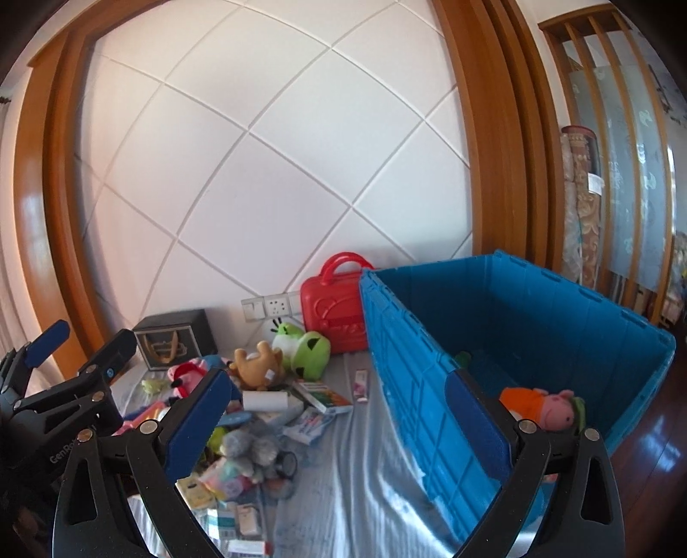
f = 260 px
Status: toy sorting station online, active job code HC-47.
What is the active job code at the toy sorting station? The active job code is HC-47.
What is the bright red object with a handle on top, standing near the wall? It is a red carrying case.
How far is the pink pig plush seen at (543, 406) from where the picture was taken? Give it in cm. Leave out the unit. 36.9
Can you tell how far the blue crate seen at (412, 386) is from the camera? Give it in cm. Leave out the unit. 32.9
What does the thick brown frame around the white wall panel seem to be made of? It seems to be made of polished wood.
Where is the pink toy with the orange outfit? Inside the blue crate
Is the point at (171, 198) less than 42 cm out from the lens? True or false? false
